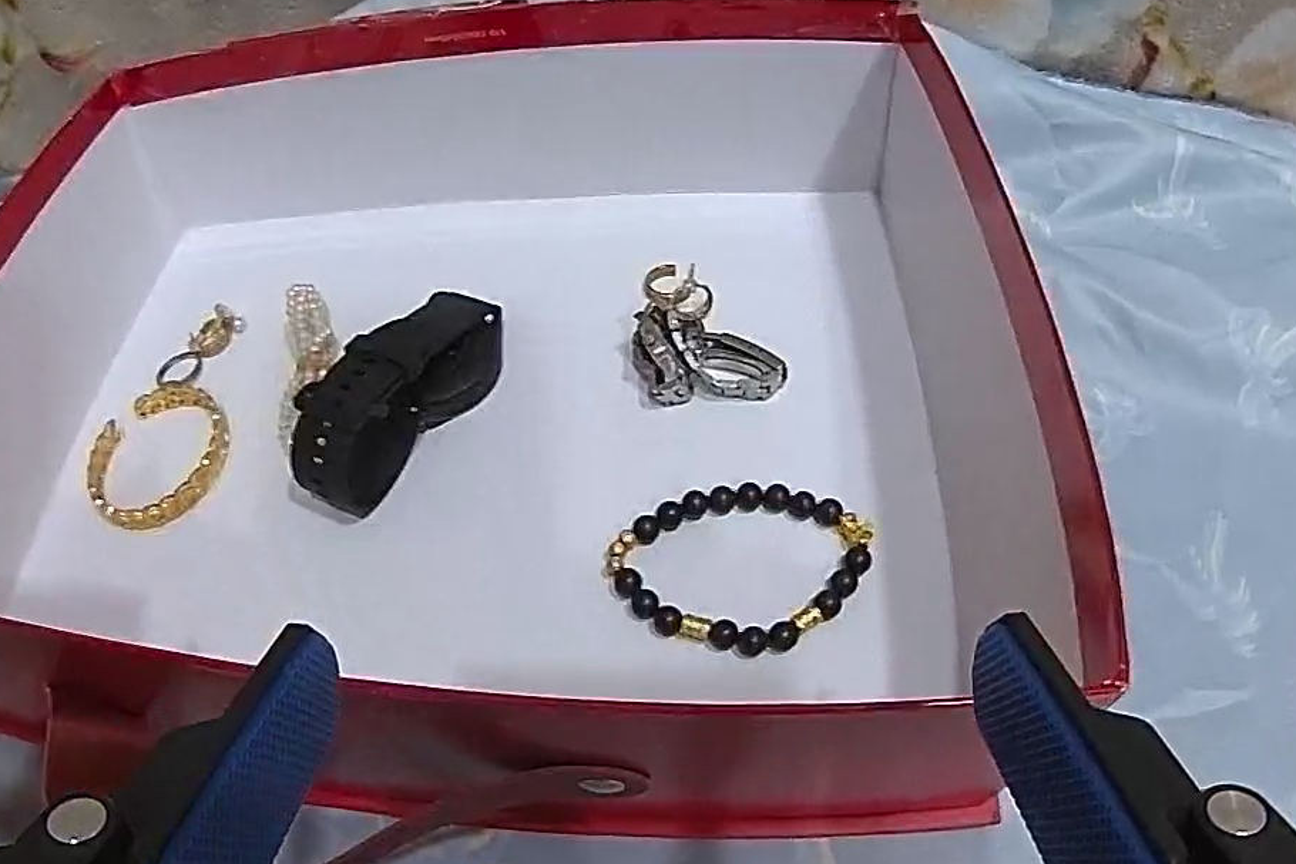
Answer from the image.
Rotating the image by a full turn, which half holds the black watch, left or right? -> left
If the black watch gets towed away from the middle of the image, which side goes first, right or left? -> left
